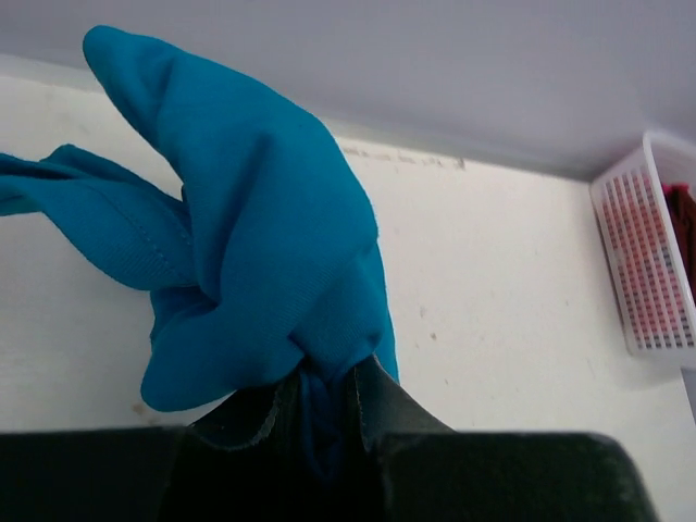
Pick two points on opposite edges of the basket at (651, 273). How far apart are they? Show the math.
Physical span ≈ 29.7 cm
Edge pixels: (642, 140), (642, 356)
Apparent span = 356 − 140 = 216 px
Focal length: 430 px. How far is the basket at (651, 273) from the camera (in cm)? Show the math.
Depth = focal length × physical span ÷ apparent span = 430 × 29.7 ÷ 216 = 59.1 cm
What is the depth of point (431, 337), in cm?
41.9
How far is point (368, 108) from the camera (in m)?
0.444
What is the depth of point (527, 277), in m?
0.521
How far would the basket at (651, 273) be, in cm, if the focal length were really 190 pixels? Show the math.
Depth = focal length × physical span ÷ apparent span = 190 × 29.7 ÷ 216 = 26.1 cm
